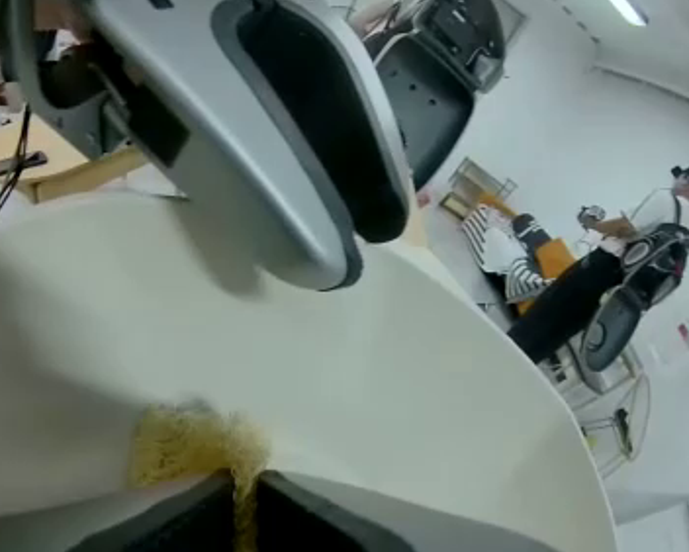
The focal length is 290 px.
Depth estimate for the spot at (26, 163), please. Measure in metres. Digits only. 0.534
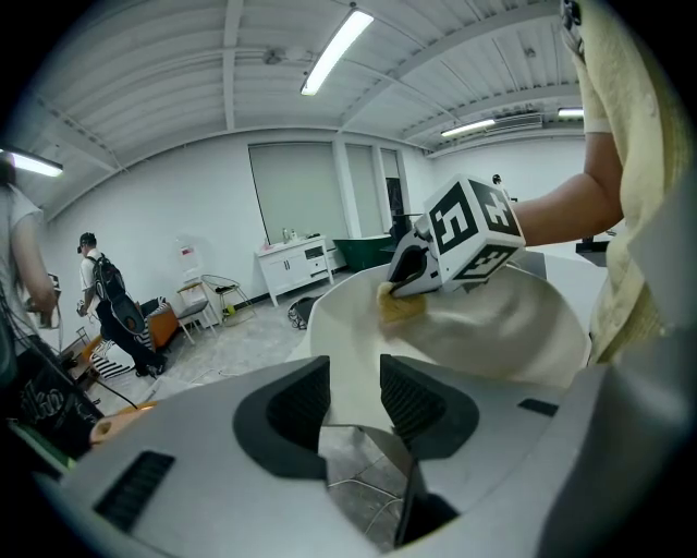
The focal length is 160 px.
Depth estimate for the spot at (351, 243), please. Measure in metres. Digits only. 2.627
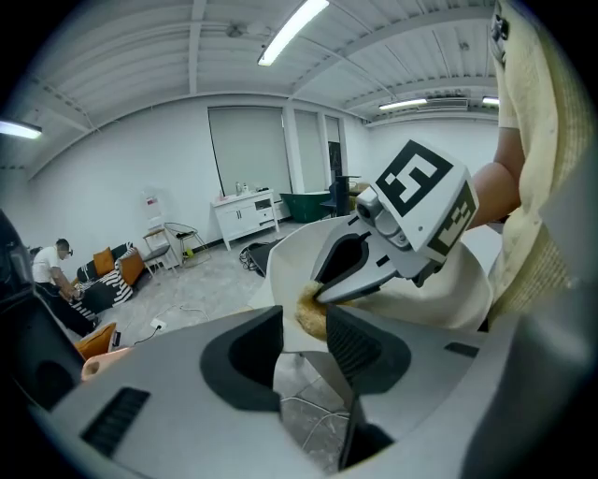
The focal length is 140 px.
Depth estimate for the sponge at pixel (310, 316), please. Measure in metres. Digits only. 0.150
